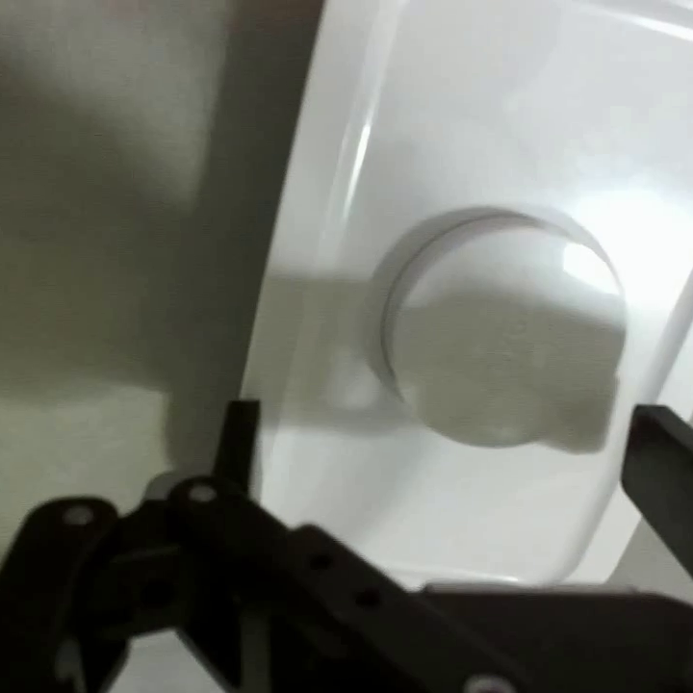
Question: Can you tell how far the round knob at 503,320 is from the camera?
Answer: approximately 0.157 m

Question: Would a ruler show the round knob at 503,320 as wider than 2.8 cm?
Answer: yes

